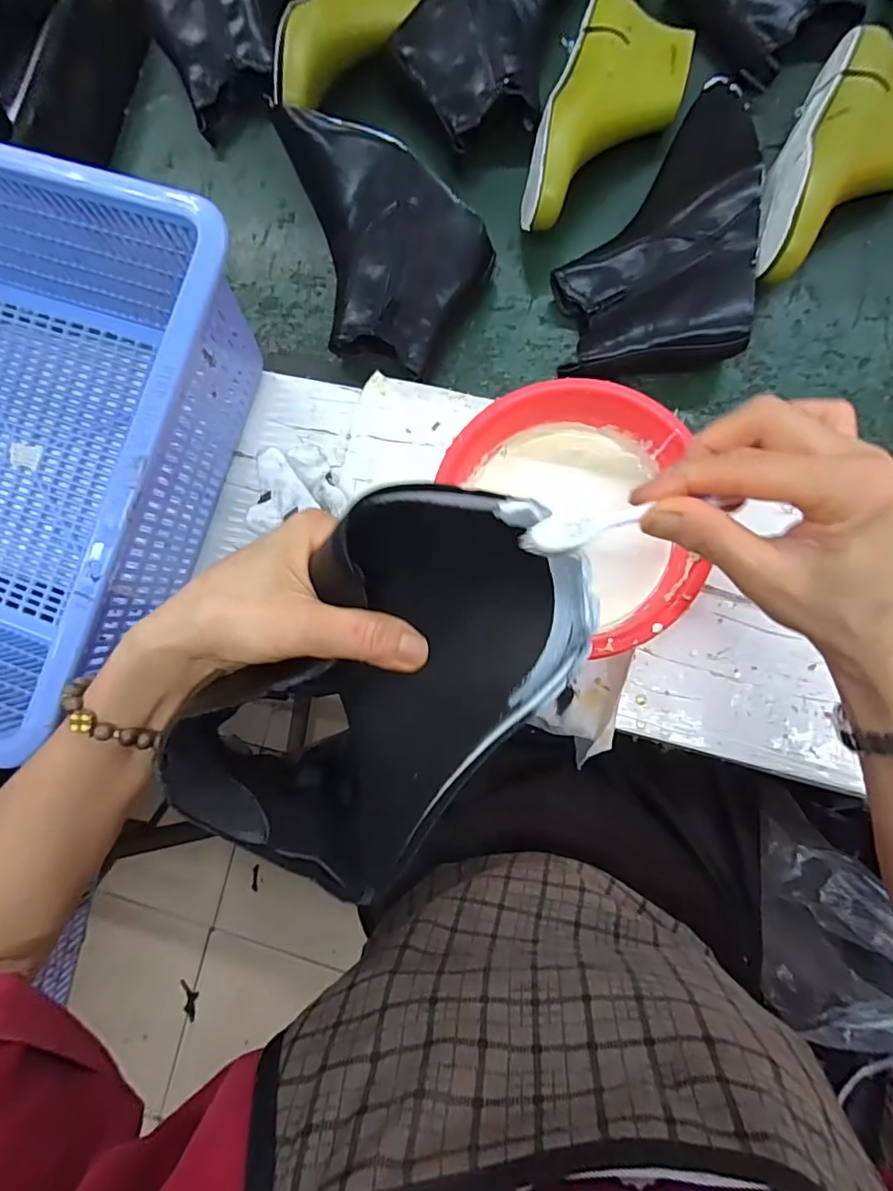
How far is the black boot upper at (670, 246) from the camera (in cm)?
47.2
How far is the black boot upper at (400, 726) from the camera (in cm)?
29.5
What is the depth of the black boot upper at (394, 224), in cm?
48.8
